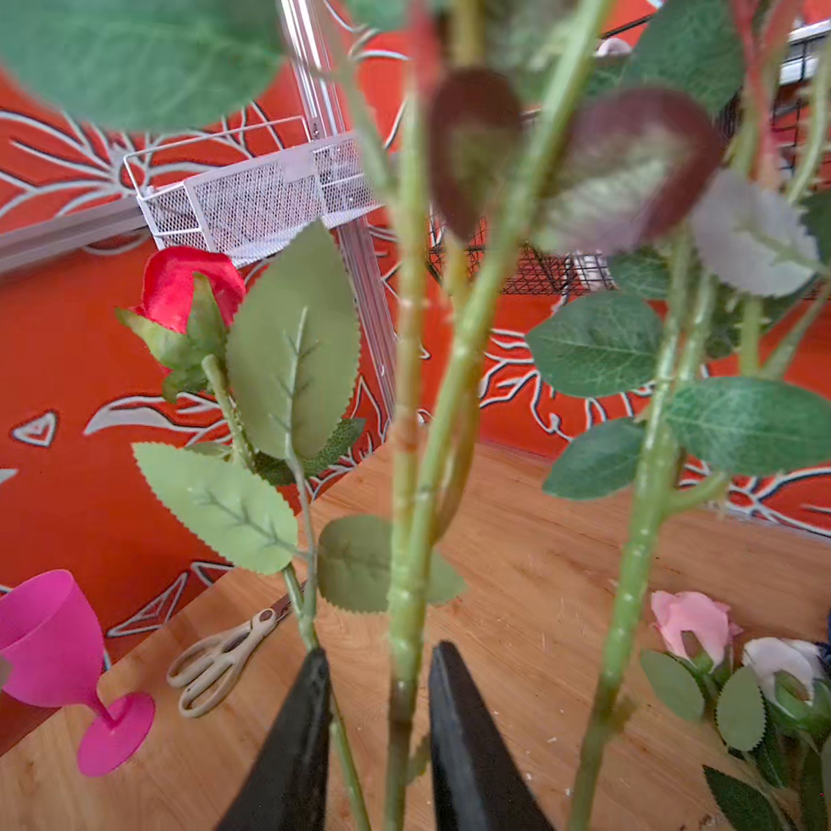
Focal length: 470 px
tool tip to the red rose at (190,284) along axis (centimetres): 15
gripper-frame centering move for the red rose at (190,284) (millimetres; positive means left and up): 84, 37
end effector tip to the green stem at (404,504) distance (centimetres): 4
